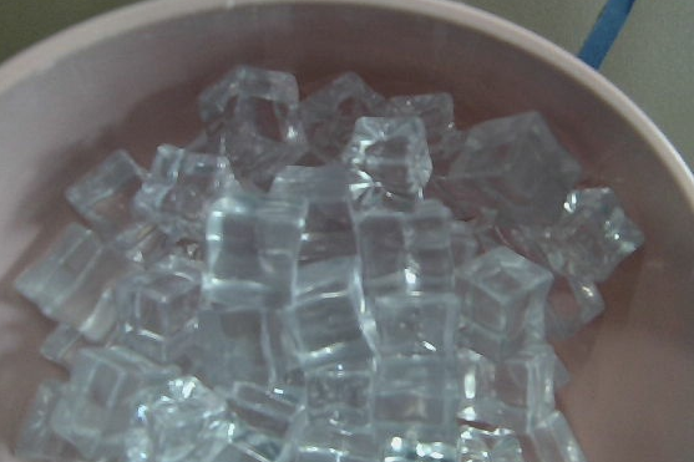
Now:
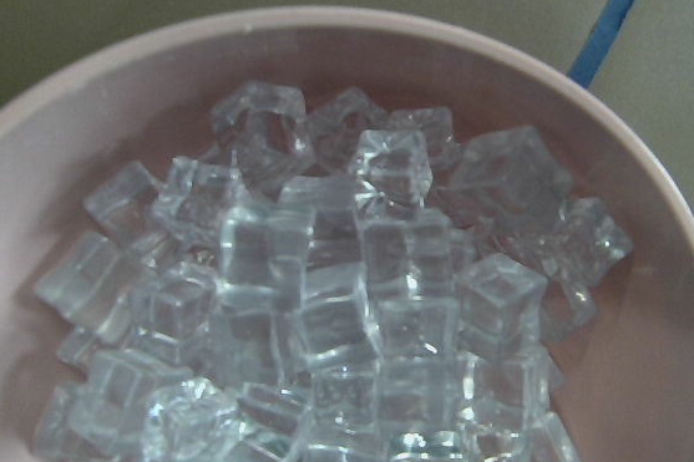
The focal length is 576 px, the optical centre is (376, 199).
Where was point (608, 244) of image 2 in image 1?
[618, 237]
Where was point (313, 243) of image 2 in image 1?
[306, 236]
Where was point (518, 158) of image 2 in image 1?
[523, 146]
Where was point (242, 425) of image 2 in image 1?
[231, 426]
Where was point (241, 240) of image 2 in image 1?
[229, 233]
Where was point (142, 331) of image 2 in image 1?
[128, 328]
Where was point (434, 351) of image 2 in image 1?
[433, 349]
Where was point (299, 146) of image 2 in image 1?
[292, 134]
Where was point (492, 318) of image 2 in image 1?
[495, 314]
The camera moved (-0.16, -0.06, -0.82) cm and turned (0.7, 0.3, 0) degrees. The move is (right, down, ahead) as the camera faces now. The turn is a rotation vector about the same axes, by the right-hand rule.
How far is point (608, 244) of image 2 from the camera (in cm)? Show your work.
In image 1: (618, 237)
Lens distortion: small
Corrected for the turn = (618, 237) rotated by (-0.7, -0.3, 0) degrees = (615, 244)
Disparity in x = 615 - 608 = 7 px, too small to triangulate
Estimated depth ≈ 15.7 cm
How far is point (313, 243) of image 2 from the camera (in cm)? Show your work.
In image 1: (306, 236)
Lens distortion: small
Corrected for the turn = (306, 236) rotated by (-0.7, -0.3, 0) degrees = (303, 243)
Disparity in x = 303 - 313 = -10 px
Pixels from centre = 303 - 376 = -73 px
Depth = (focal length * move right - pixels from centre * move ahead) / disparity = (576 * (-0.16) - (-73) * (-0.82)) / (-10) = (-92.16 - 59.86) / (-10) = -152.02 / (-10) = 15.2 cm
